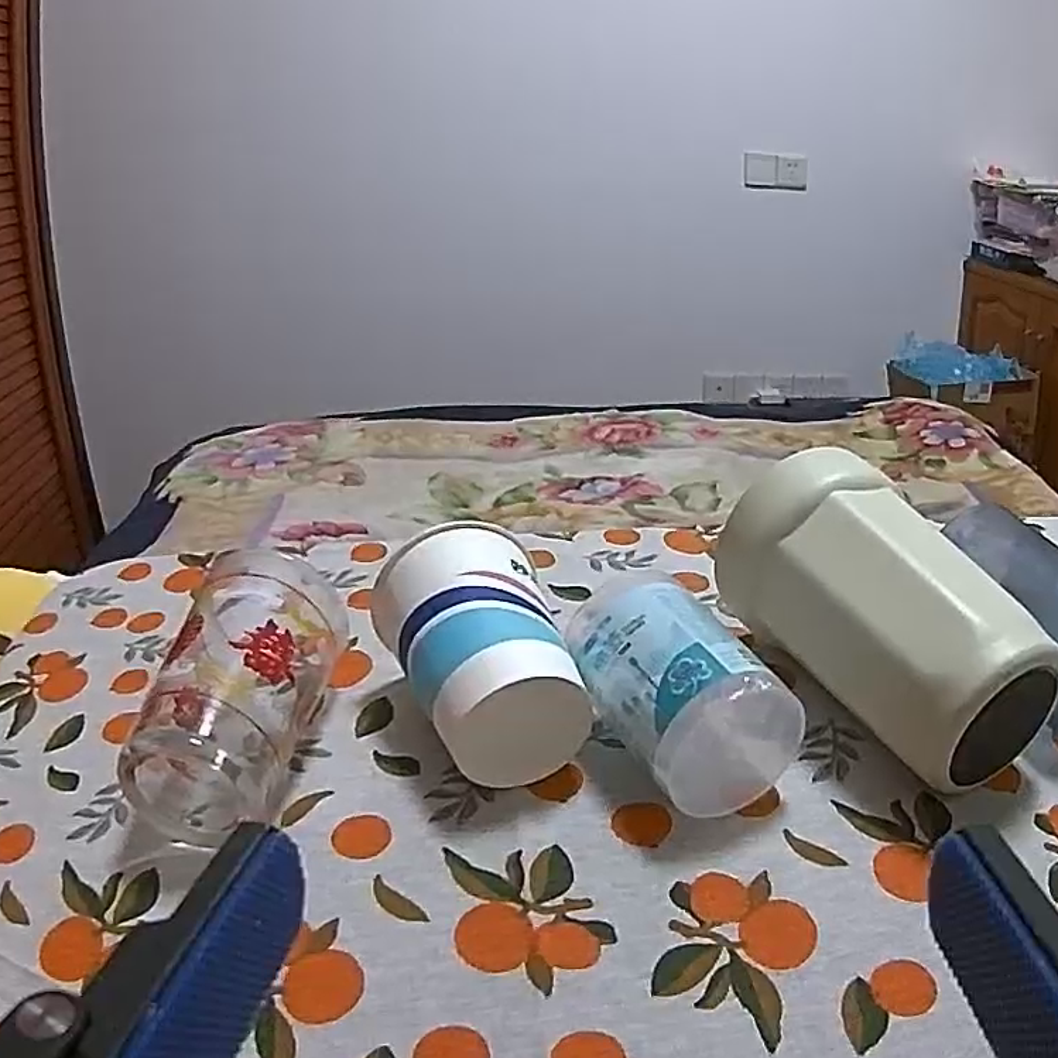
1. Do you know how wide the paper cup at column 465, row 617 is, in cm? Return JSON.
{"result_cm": 5.7}
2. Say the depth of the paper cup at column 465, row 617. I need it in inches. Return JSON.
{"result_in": 11.7}
